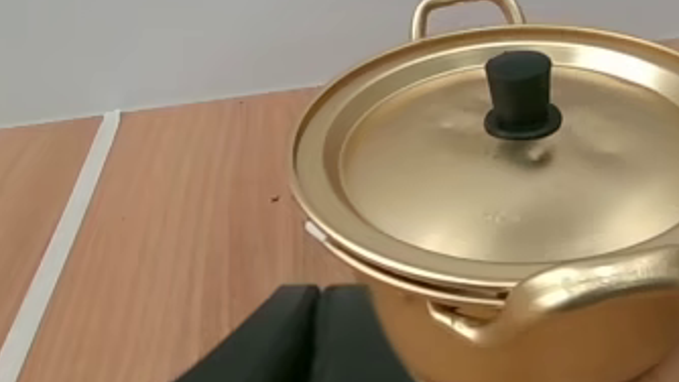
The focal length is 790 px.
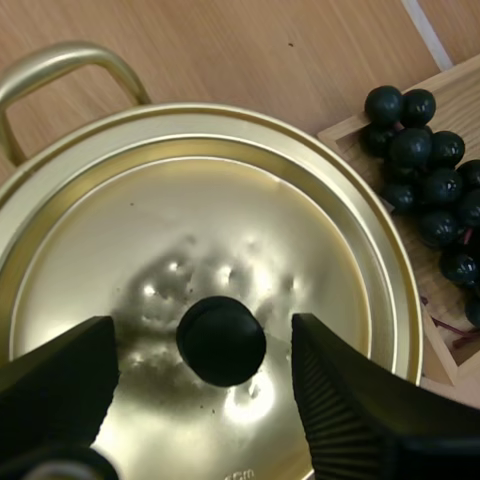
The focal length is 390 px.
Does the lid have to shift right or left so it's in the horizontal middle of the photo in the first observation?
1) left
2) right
1
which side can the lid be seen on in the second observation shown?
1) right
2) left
2
